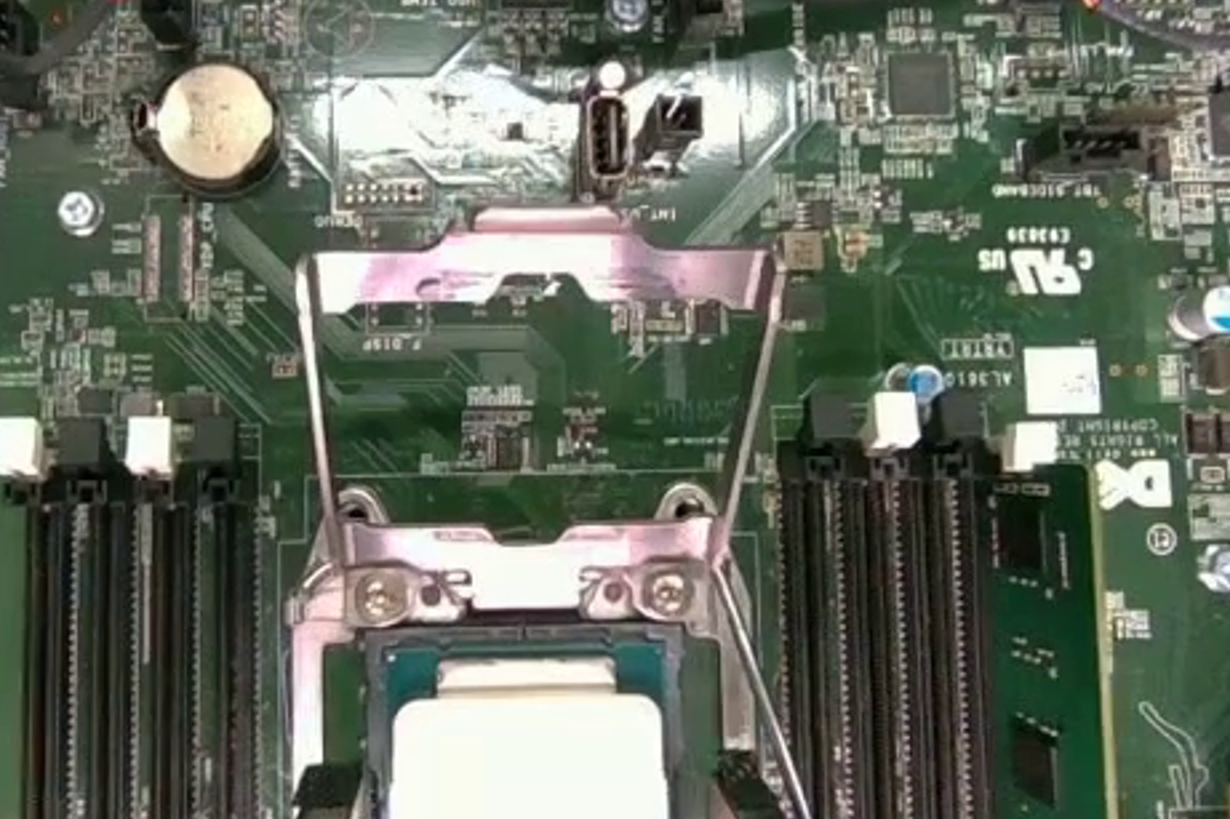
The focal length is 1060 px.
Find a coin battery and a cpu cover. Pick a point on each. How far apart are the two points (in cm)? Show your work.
Coin battery: pixel (214, 124), depth ~ 17.6 cm
Cpu cover: pixel (537, 254), depth ~ 18.1 cm
Offset across the image ~ 5.8 cm
Depth offset = 18.1 - 17.6 = 0.5 cm
Straight-line distance = sqrt(offset across the image**2 + depth offset**2) = sqrt(5.8**2 + 0.5**2) = 5.8 cm
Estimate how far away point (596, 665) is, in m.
0.169
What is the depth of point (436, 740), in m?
0.166
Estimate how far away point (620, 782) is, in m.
0.166
